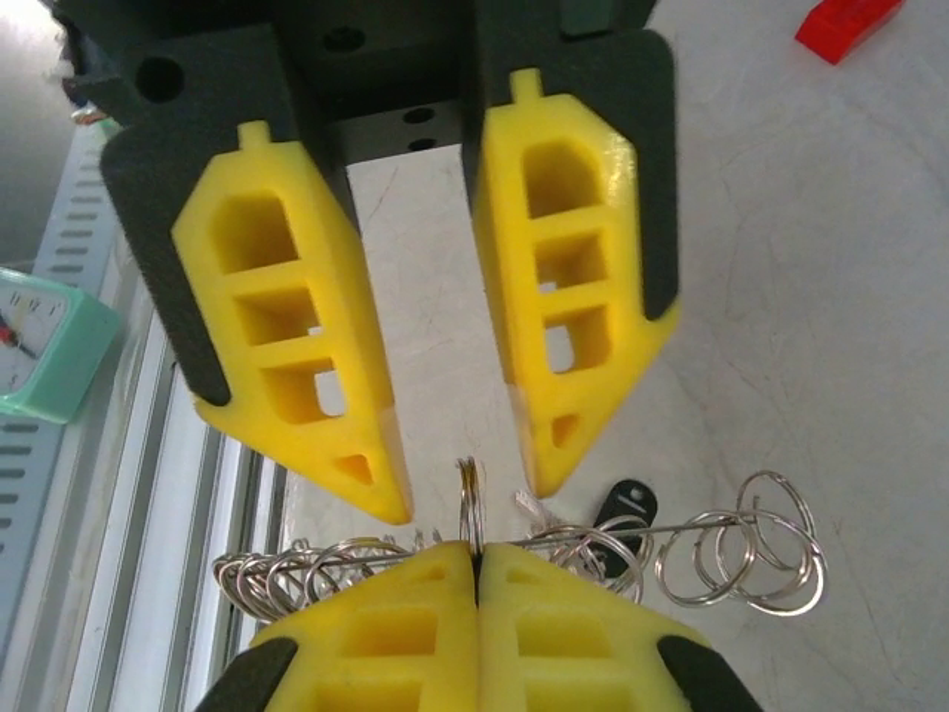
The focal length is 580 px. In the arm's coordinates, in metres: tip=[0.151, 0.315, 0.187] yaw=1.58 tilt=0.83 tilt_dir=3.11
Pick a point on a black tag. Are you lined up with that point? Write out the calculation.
Black tag: at (626, 506)
Spot straight below the gripper: (458, 582)
Offset right in the image ~ 0.076 m
Offset up in the image ~ 0.031 m
Image right, in the arm's axes = (cos(yaw), sin(yaw)) = (cos(1.58), sin(1.58)) = (-0.009, 1.000)
Image up, in the arm's axes = (-sin(yaw), cos(yaw)) = (-1.000, -0.009)
Move = offset right * image right + offset up * image up = 0.076 * (-0.009, 1.000) + 0.031 * (-1.000, -0.009) = (-0.032, 0.076) m
Goal = tip + move = (0.151, 0.315) + (-0.032, 0.076) = (0.119, 0.391) m
Length of the move = sqrt((-0.032)**2 + 0.076**2) = 0.082 m
Lined up (within 0.02 m)? 0.082 >= 0.02, so no
